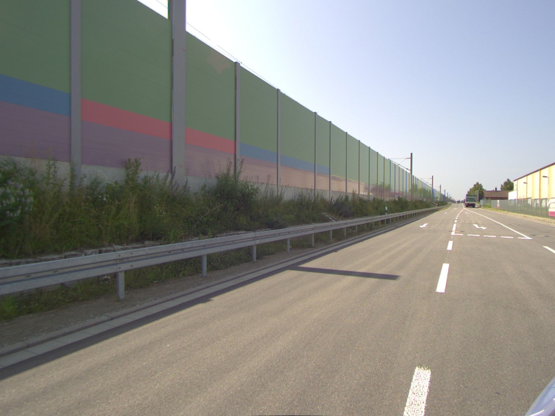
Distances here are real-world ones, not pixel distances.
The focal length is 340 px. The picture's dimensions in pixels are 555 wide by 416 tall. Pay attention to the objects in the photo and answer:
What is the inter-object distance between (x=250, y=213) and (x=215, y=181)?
173cm

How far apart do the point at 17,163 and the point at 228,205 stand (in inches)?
224

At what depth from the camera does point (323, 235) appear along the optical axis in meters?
15.8

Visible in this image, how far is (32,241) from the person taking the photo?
6.28m

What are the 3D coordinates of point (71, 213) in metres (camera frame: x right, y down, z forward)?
(-4.22, 0.11, 7.25)

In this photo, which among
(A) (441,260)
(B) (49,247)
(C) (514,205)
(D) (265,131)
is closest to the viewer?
(B) (49,247)

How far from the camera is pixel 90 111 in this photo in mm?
8504

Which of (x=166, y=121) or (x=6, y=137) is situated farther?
(x=166, y=121)

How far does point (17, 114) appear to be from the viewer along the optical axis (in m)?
7.12

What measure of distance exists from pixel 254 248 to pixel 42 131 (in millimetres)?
5334

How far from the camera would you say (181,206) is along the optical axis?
402 inches

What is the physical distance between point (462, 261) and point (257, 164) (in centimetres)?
921

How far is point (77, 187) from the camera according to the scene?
7688mm

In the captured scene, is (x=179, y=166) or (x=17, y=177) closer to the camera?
(x=17, y=177)

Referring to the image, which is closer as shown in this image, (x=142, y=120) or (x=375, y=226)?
(x=142, y=120)

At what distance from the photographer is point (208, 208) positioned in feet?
35.1

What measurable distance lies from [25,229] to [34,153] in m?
1.79

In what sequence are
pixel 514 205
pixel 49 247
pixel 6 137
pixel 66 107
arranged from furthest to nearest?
1. pixel 514 205
2. pixel 66 107
3. pixel 6 137
4. pixel 49 247

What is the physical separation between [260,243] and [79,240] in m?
5.29

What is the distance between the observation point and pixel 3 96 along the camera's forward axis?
22.7ft

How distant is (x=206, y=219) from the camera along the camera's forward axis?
10167 mm

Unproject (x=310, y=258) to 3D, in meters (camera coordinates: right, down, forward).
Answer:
(0.93, 1.36, 9.73)

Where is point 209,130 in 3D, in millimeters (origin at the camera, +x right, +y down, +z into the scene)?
(-2397, -2661, 12340)
